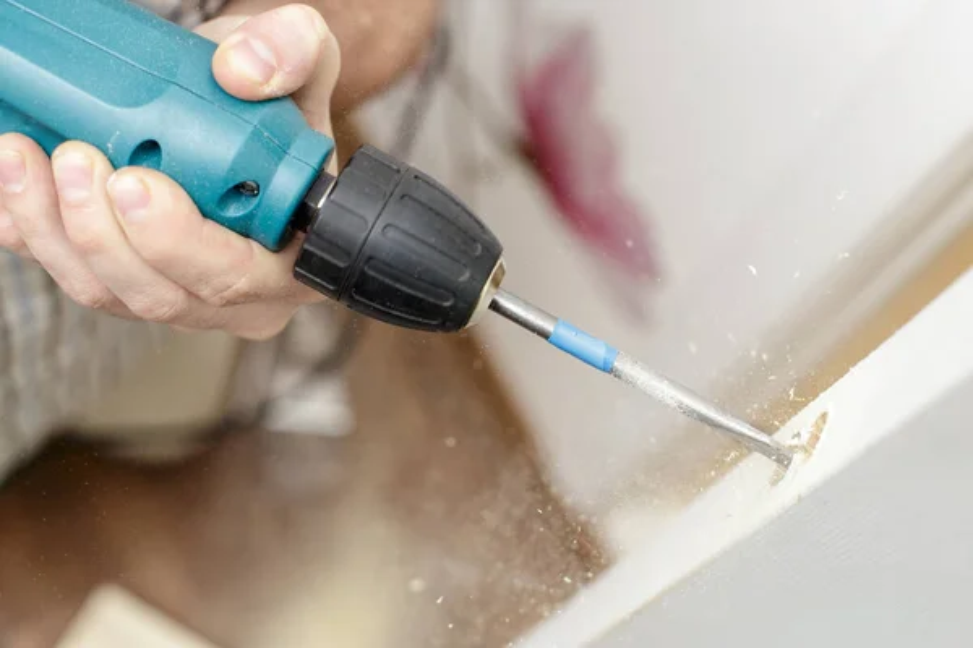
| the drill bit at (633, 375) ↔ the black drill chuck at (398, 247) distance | 8.7 centimeters |
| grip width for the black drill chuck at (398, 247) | 4.2 centimeters |
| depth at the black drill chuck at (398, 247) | 36.1 centimeters |
